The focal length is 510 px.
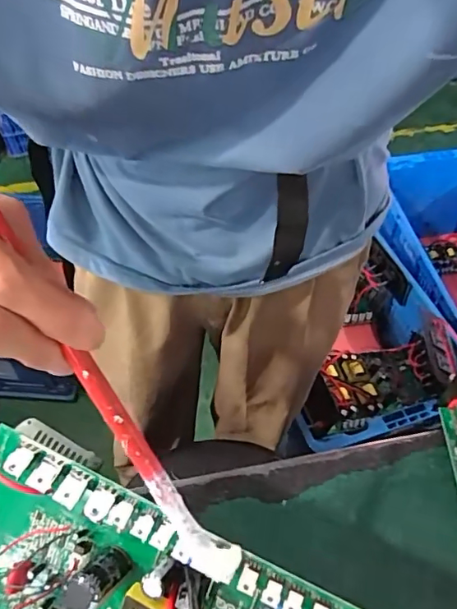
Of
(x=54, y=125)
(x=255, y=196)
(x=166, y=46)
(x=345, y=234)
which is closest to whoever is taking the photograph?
(x=166, y=46)

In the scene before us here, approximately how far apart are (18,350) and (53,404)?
4.014 feet

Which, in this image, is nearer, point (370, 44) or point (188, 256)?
point (370, 44)

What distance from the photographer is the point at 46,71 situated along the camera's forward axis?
28.3 cm

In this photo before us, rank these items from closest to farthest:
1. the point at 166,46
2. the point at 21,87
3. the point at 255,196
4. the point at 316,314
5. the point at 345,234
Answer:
the point at 166,46 → the point at 21,87 → the point at 255,196 → the point at 345,234 → the point at 316,314

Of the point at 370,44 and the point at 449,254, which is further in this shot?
the point at 449,254

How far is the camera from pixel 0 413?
130.5 cm

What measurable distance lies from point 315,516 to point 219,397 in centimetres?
29.3

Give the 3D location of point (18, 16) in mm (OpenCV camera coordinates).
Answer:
(-106, -144, 266)

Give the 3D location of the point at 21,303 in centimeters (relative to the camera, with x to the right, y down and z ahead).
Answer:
(-7.7, 0.0, 18.8)

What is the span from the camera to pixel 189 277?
481 millimetres

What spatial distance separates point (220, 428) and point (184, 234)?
45.4cm

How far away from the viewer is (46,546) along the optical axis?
334 mm

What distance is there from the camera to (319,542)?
41.4 centimetres

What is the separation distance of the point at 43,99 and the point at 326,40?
157 millimetres

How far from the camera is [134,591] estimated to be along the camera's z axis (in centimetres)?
28.7

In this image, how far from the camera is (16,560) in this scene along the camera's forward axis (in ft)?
1.102

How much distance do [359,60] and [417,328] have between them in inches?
39.92

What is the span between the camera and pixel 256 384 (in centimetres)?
62.2

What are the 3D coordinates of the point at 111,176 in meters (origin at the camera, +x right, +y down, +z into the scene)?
(-0.095, -0.102, 0.418)

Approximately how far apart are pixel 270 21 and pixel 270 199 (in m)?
0.162

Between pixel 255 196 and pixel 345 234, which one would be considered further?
pixel 345 234

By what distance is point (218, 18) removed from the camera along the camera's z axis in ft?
0.804
